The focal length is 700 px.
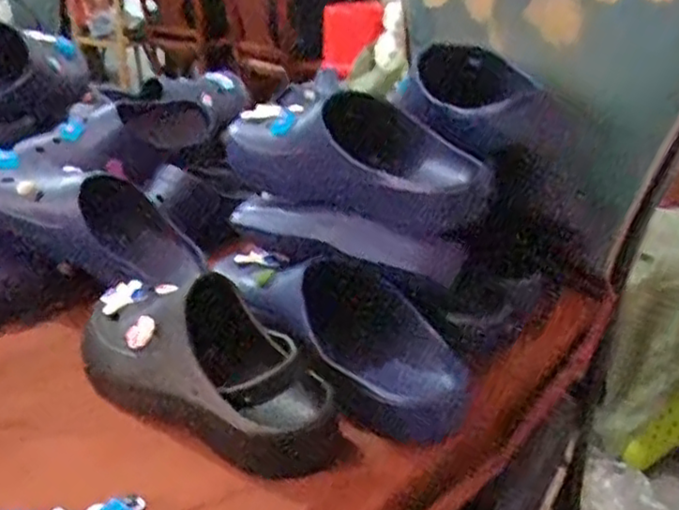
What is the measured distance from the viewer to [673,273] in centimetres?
142.4

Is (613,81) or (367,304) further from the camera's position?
(613,81)

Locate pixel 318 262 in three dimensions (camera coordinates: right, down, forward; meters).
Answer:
(-0.019, 0.006, 0.614)

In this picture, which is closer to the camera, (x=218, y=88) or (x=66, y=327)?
(x=66, y=327)

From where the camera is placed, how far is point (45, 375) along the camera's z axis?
621 mm

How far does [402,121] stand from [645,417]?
986mm

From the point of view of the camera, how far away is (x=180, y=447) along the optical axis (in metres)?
0.540

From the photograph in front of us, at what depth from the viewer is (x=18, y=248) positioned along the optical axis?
2.308 feet

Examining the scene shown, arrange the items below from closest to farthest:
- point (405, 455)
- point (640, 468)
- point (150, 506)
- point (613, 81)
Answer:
point (150, 506) → point (405, 455) → point (613, 81) → point (640, 468)

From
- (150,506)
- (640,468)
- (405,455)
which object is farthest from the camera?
(640,468)

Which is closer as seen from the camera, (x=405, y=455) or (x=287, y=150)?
(x=405, y=455)

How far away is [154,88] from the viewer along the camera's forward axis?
1158 mm

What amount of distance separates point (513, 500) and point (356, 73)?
2.157m

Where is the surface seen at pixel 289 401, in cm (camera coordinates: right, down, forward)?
(-3.8, 11.2, 53.1)

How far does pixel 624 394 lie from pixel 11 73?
130.8cm

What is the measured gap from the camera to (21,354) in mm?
646

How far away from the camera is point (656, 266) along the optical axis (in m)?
1.417

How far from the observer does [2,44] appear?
924mm

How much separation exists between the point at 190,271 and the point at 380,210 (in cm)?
26.2

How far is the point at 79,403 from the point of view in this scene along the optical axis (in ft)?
1.913

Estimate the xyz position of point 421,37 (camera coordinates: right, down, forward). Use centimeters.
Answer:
(12.0, -31.9, 102.1)

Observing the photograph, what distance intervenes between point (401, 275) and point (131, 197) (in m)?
0.321

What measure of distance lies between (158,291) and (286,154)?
17.3 cm
